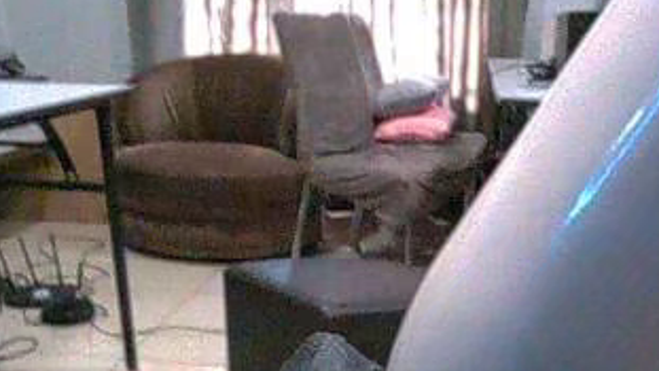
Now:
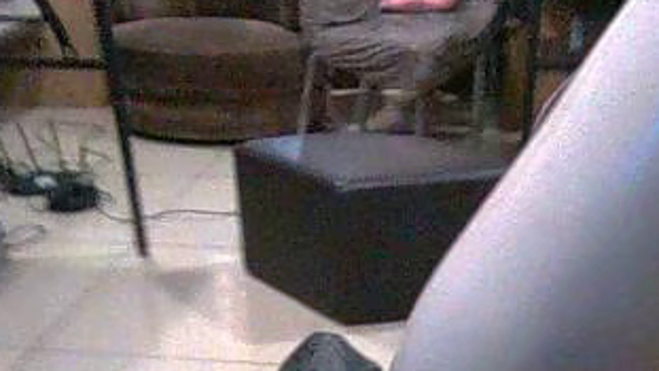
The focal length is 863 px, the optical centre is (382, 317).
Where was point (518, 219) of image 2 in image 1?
on the gripper
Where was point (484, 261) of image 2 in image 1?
on the gripper
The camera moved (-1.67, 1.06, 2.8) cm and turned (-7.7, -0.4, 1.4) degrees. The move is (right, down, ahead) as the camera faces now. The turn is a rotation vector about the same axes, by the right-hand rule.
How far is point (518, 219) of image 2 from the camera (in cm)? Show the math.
In image 1: it moves with the camera, so can't triangulate
Depth by eye ≈ 6.5 cm
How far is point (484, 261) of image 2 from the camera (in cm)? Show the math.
In image 1: it moves with the camera, so can't triangulate
Depth by eye ≈ 6.5 cm
